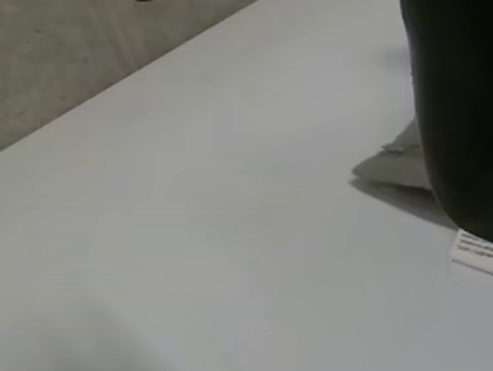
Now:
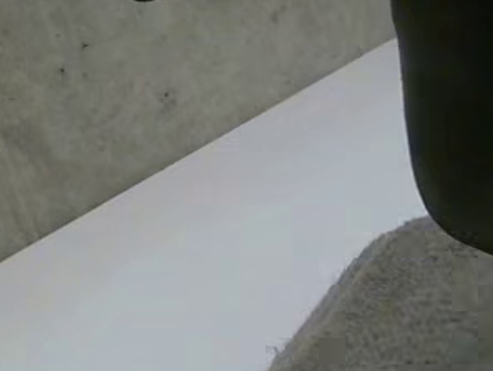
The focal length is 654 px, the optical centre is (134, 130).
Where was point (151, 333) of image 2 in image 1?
[271, 124]
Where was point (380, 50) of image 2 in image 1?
out of view
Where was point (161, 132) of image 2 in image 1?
out of view
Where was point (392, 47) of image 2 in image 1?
out of view
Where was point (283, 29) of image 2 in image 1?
out of view
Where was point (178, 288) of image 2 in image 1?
[290, 89]
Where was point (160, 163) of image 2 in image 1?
out of view
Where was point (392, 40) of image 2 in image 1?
out of view
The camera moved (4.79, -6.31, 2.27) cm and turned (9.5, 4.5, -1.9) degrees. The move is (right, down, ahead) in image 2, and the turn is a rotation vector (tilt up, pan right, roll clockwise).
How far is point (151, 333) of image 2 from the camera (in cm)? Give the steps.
In image 1: (271, 124)
Lens distortion: small
With the camera's turn undone = (271, 124) rotated by (-9.5, -4.5, 1.9) degrees = (218, 236)
Parallax in y = 236 - 333 = -97 px
Pixels from centre = 236 - 130 = 106 px
Depth = (focal length * move down - pixels from centre * move ahead) / parallax = (654 * (-6.31) - 106 * 2.27) / (-97) = (-4126.74 - 240.62) / (-97) = -4367.36 / (-97) = 45.0 cm
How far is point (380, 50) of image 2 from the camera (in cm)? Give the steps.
In image 1: out of view, so can't triangulate
Depth by eye: about 92.7 cm
